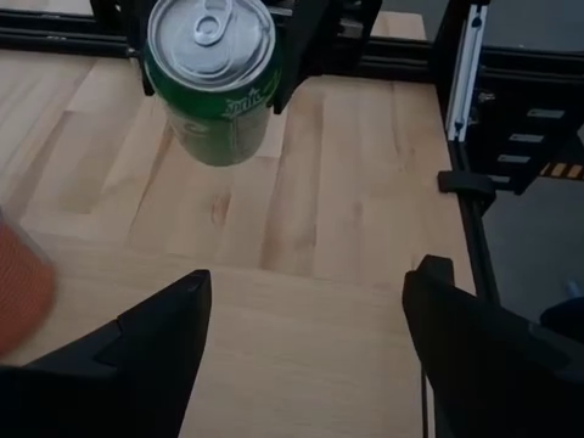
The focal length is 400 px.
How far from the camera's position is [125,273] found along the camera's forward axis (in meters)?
0.197

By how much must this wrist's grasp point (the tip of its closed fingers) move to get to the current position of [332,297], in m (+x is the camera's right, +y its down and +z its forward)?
(0.015, 0.019, 0.086)

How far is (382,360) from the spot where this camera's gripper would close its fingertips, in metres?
0.090

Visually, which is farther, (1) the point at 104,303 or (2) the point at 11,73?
(2) the point at 11,73

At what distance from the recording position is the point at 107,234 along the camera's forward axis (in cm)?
37.5

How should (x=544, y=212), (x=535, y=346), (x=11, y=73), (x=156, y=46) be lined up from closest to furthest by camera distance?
(x=535, y=346) → (x=156, y=46) → (x=11, y=73) → (x=544, y=212)

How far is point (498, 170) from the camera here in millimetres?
637

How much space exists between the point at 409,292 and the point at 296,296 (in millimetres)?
96

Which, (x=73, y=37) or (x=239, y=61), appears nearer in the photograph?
(x=239, y=61)

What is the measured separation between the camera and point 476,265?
0.379 metres

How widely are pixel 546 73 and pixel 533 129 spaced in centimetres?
7.5

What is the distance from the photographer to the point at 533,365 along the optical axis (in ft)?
0.205

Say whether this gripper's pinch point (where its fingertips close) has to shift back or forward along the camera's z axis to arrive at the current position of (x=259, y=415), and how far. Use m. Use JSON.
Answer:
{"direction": "forward", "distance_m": 0.053}

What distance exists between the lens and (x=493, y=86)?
0.530 meters

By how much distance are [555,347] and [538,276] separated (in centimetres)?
143.4

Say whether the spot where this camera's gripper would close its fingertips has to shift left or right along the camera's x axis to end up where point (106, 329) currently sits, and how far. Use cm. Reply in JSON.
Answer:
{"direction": "left", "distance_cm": 3.9}

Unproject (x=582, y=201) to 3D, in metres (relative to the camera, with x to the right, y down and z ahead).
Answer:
(1.060, -0.064, 1.476)

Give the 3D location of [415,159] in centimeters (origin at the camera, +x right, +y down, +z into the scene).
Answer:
(14.1, -6.8, 45.8)

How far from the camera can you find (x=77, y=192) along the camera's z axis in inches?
15.79

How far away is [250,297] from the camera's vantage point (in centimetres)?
19.4

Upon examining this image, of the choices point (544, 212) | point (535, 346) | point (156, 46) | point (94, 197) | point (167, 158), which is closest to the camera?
point (535, 346)

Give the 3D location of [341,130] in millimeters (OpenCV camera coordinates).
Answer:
(59, -106, 479)

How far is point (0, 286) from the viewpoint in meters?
0.150

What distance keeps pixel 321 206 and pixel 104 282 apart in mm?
255

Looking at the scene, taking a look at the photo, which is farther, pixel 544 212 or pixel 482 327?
pixel 544 212

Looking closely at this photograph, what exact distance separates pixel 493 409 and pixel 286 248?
31.0 centimetres

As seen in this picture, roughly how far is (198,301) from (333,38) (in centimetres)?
21.9
